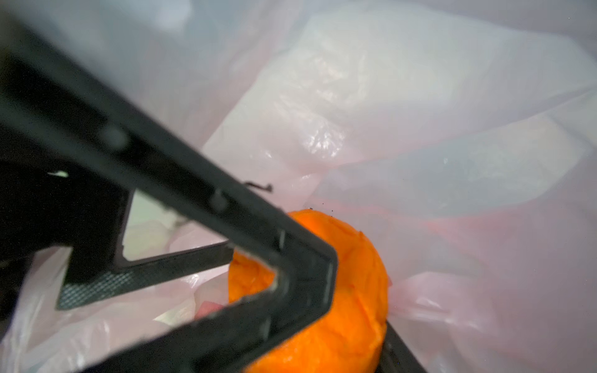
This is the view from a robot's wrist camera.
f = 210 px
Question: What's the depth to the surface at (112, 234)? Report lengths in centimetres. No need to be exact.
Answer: It's about 7 cm away.

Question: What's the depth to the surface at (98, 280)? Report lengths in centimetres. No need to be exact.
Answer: It's about 7 cm away.

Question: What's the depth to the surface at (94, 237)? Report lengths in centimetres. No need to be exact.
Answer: It's about 7 cm away.

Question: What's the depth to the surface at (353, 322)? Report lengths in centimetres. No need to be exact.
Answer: It's about 6 cm away.

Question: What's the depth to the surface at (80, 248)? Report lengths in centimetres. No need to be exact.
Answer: It's about 7 cm away.

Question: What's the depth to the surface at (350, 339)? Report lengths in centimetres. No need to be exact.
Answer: It's about 6 cm away.

